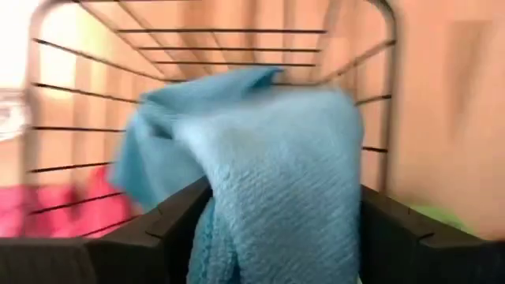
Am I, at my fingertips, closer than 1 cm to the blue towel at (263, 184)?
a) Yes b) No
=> b) No
